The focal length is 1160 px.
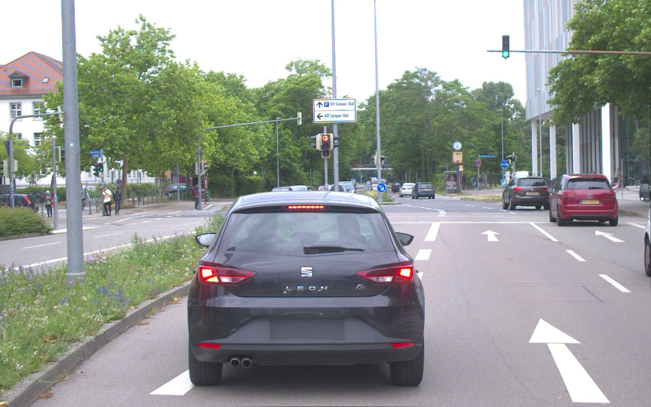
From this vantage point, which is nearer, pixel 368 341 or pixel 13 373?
pixel 368 341

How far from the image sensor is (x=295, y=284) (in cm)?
760

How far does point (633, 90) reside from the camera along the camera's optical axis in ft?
154

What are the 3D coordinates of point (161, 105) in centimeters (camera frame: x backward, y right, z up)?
(-7547, -1049, 602)

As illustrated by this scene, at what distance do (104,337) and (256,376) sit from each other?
309cm

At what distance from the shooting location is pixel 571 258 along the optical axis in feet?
74.8

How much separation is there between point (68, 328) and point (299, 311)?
10.8ft

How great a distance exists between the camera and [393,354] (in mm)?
7542

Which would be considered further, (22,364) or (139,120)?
(139,120)

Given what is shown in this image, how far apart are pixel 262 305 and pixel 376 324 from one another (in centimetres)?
76

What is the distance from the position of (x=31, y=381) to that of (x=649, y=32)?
39.5m

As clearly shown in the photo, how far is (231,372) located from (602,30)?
4154cm

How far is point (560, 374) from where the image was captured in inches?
368

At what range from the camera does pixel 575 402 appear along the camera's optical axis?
823cm

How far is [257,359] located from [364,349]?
696mm

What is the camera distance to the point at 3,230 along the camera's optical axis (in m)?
36.2

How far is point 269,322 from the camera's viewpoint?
7.48m

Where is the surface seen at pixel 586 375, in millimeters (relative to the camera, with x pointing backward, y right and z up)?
(-9328, 2114, -1405)

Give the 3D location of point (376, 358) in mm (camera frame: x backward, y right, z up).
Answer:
(-7516, 344, -1023)

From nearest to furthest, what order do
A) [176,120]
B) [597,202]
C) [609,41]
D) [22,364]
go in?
[22,364] → [597,202] → [609,41] → [176,120]

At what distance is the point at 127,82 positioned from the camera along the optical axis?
7589cm

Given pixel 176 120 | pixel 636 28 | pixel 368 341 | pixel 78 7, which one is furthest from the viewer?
pixel 176 120
